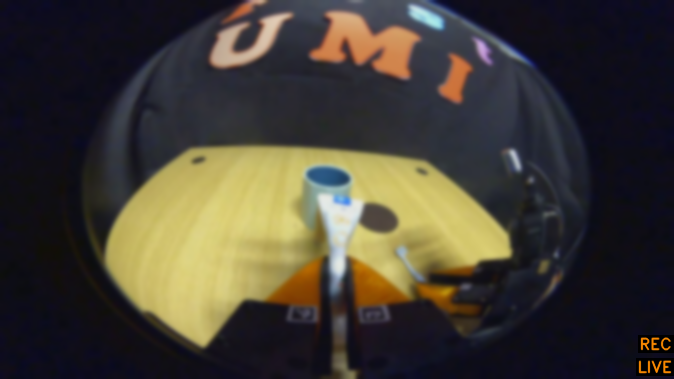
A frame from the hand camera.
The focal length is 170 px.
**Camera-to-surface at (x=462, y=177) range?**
72.2 cm.

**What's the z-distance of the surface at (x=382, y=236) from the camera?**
30.8 cm.

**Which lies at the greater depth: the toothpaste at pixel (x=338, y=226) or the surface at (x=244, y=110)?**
The surface at (x=244, y=110).

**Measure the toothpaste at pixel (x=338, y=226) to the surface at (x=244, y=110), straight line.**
64.5 cm.

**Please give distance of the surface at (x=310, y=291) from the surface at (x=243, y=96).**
70.4 cm.

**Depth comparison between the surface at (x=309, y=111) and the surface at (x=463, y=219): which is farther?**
The surface at (x=309, y=111).

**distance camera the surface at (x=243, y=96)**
46.6 cm.

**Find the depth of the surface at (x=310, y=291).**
8.7 cm.

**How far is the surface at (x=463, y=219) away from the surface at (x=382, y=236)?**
30.8 cm.

